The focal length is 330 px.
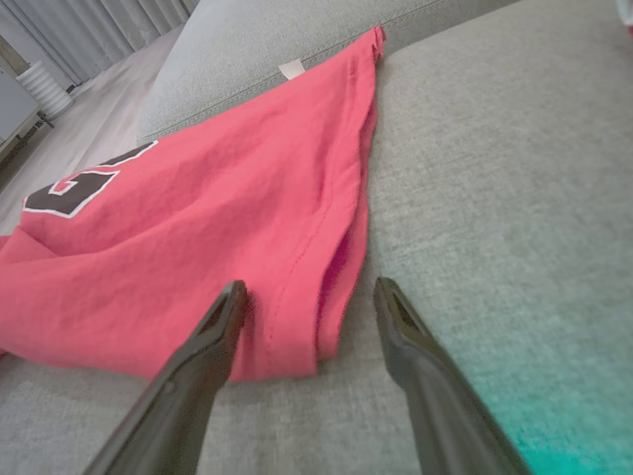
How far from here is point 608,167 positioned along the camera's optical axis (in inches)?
3.91

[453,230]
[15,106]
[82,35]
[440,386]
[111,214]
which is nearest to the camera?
[440,386]

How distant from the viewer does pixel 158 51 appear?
258.0 centimetres

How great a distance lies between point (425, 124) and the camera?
0.144 metres

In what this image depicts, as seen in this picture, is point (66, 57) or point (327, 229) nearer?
point (327, 229)

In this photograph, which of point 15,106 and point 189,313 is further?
point 15,106

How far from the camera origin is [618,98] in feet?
0.382

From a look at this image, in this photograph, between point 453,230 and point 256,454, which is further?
point 453,230

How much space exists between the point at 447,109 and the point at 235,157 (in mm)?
101

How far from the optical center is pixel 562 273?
0.276 ft

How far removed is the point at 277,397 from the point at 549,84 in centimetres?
15.6

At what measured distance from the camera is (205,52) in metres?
0.472

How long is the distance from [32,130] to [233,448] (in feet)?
11.328

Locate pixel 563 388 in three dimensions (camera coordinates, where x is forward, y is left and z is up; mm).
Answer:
(68, -54, -33)

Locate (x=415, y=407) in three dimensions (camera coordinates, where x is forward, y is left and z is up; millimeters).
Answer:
(69, -22, -37)

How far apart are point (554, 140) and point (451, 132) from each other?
0.116ft

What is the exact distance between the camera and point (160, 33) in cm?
299.4

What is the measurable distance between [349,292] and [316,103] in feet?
0.386

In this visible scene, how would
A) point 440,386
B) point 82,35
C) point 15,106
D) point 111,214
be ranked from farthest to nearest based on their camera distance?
1. point 82,35
2. point 15,106
3. point 111,214
4. point 440,386

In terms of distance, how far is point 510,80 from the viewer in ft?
0.481

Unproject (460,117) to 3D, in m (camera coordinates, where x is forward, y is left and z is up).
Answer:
(0.139, -0.059, 0.049)

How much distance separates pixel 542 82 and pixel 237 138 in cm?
13.8

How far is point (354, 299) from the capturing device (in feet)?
0.331
